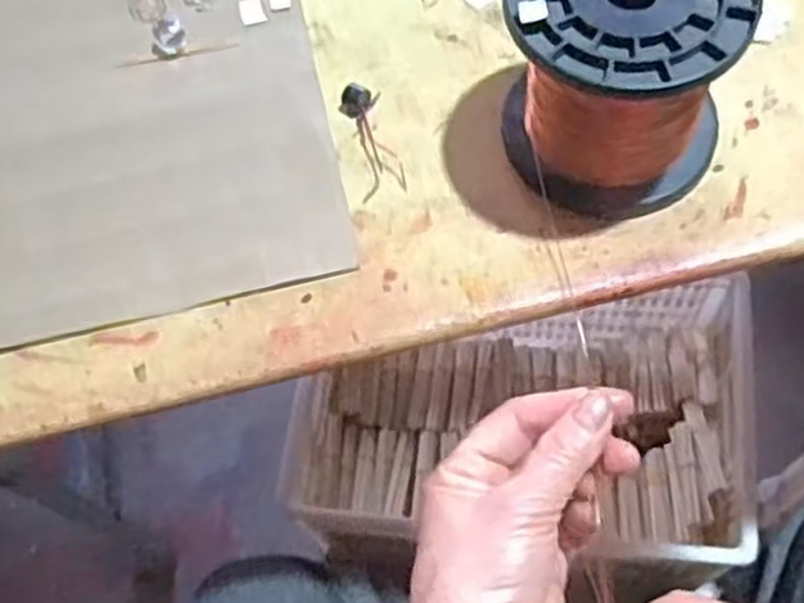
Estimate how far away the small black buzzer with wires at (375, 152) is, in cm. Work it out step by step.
Endpoints: (345, 86), (379, 188)
Actual size: about 4.9 cm
Size in pixels = sqrt((379 - 345)^2 + (188 - 86)^2) = 108 px
Focal length: about 920 px
Depth = focal length * actual size / size in pixels = 920 * 4.9 / 108 = 41.7 cm
